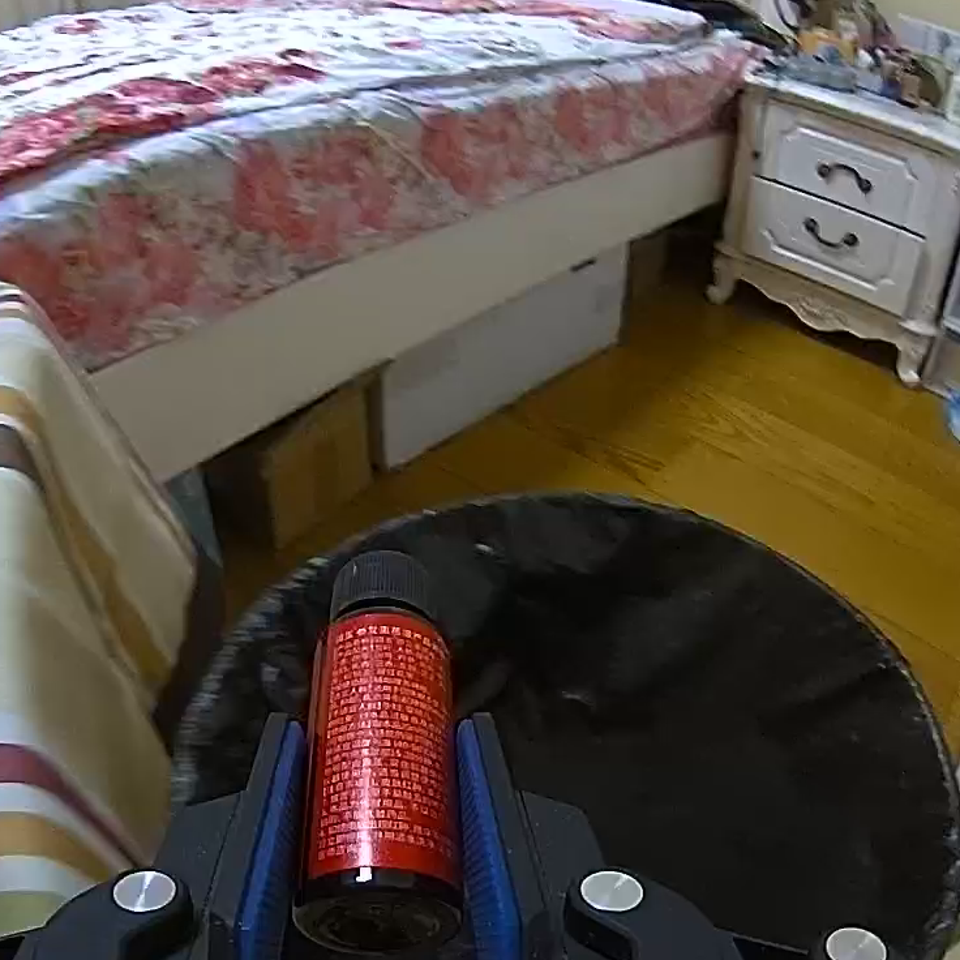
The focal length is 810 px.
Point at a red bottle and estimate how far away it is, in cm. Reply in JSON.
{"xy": [382, 839], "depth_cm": 9.9}
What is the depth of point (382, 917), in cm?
9.8
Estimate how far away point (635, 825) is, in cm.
33.9
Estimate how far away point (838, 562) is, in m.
1.10
